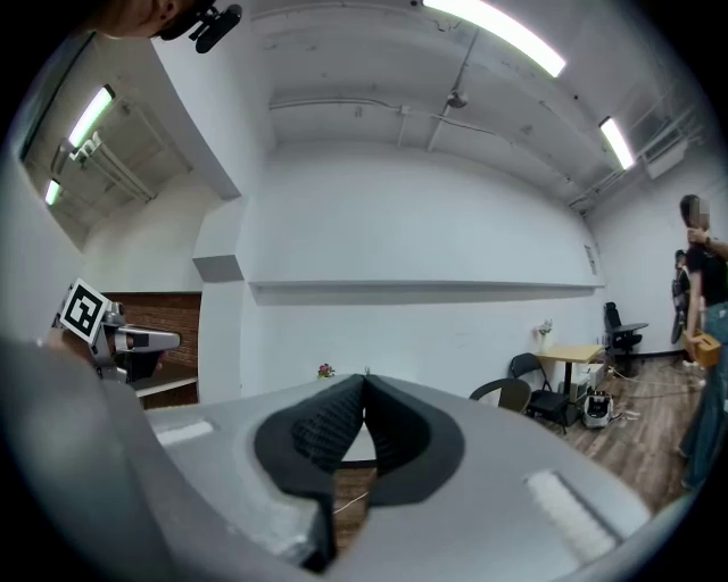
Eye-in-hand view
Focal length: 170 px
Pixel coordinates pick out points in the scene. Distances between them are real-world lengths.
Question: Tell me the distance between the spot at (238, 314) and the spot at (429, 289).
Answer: 149.6 centimeters

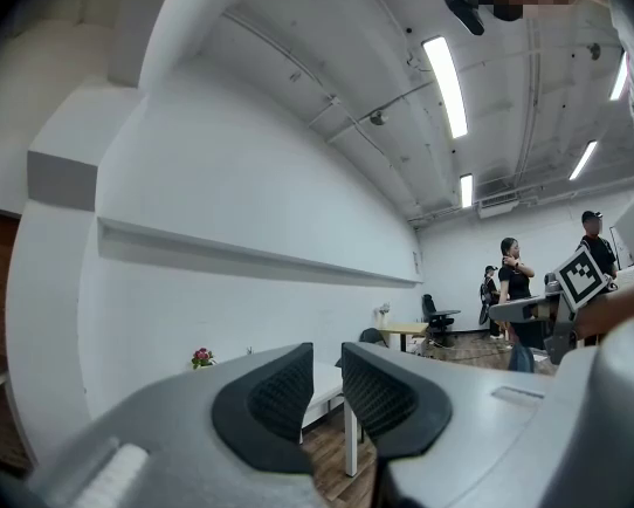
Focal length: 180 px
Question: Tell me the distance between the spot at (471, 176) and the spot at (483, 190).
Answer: 148.4 centimeters

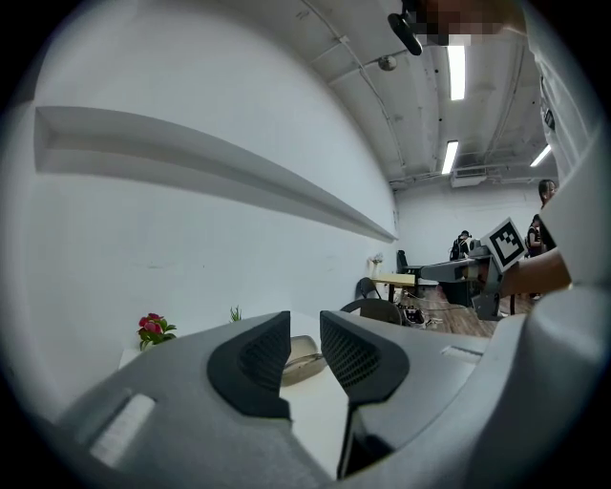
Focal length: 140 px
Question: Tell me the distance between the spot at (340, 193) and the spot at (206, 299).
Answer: 103.9 centimeters

